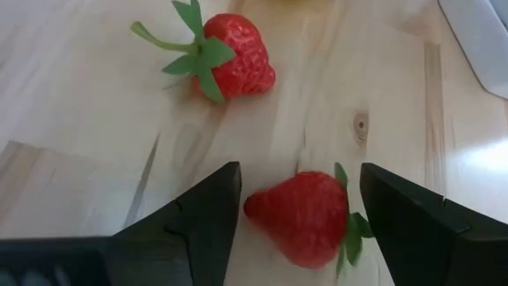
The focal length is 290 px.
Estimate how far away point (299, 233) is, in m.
0.094
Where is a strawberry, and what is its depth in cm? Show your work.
Location: (298, 210)
Endpoints: (288, 179), (327, 263)
Size in the image = sqrt((327 - 288)^2 + (263 - 179)^2) = 93 px
True size: about 3.1 cm
Depth = focal length * true size / size in the image = 290 * 3.1 / 93 = 9.7 cm
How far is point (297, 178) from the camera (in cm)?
10.5
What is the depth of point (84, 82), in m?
0.109
